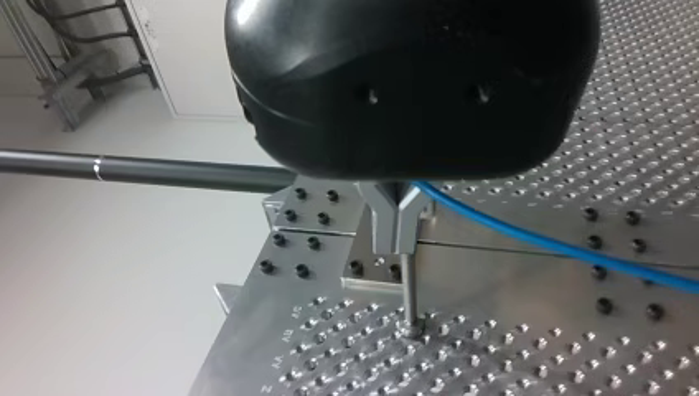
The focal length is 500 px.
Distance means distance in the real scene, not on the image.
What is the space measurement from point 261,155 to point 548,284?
149.6 cm

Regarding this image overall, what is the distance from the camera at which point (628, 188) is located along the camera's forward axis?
0.42 m

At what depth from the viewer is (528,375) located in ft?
1.00

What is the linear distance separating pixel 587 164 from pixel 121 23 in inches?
80.68

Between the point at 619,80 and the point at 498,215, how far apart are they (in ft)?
0.87

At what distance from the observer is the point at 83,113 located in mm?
2128

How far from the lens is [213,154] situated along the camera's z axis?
1.79 meters

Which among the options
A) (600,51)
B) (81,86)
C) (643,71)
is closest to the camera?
(643,71)

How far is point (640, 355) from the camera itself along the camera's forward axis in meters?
0.31

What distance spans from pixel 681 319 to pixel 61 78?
2174 millimetres

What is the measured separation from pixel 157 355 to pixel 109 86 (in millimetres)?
1445

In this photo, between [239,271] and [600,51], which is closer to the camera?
[600,51]

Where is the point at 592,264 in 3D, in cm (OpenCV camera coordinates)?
(17.2, 4.0, 36.1)

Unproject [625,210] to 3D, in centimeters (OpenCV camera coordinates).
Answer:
(21.5, 0.1, 39.9)

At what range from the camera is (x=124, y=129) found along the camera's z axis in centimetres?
198.9

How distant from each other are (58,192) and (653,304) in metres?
1.89

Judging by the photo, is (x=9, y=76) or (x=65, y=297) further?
(x=9, y=76)

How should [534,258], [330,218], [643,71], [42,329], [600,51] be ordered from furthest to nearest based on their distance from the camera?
1. [42,329]
2. [600,51]
3. [643,71]
4. [330,218]
5. [534,258]

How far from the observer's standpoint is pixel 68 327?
4.357 feet

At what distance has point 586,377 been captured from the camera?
0.30m

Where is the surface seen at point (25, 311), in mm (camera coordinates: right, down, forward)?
(-904, 281, 1385)

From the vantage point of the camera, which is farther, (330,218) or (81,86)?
(81,86)

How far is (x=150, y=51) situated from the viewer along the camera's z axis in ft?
5.92
